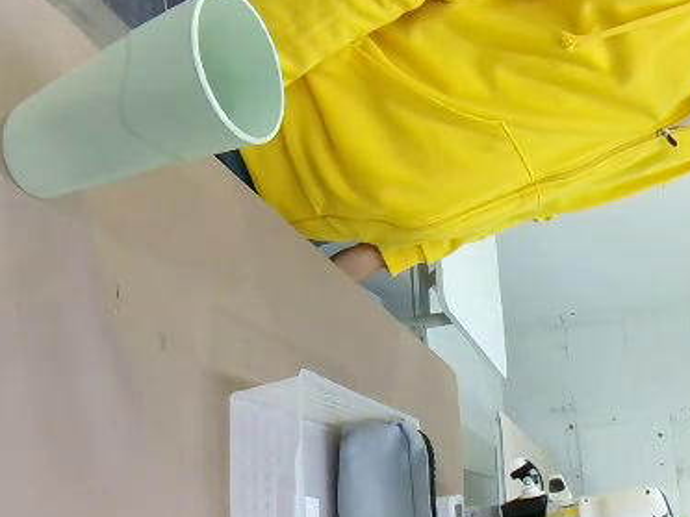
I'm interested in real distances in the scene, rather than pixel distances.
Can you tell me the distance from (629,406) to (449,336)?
6.389ft

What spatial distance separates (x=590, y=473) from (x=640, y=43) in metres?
2.90

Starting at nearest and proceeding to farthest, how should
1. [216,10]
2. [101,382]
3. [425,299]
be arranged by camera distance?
[216,10] < [101,382] < [425,299]

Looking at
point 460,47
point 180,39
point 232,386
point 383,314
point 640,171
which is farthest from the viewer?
point 383,314

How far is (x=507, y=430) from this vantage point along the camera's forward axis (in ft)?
6.39

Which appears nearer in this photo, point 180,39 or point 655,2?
point 180,39

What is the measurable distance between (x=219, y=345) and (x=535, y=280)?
273.2 centimetres

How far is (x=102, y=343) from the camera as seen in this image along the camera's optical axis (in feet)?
1.41

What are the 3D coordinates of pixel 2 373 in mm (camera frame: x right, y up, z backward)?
(-196, -59, -346)

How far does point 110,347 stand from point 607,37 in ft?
1.65

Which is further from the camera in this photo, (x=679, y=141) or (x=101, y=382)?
(x=679, y=141)

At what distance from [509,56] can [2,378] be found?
515 millimetres

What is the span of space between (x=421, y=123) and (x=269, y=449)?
1.178 feet

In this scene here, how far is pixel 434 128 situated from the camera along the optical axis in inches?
26.62

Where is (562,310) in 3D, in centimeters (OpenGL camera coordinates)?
(110.9, -25.3, -329.9)

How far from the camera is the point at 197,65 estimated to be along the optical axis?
0.30m

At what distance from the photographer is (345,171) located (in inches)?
29.25

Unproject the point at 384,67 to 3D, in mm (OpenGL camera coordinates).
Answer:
(37, 193, -661)

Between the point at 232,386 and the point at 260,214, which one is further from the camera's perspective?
the point at 260,214

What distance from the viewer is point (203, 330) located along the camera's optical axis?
0.54 m

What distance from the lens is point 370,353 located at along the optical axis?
846 mm

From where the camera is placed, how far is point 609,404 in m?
3.10

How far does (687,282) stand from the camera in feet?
9.64
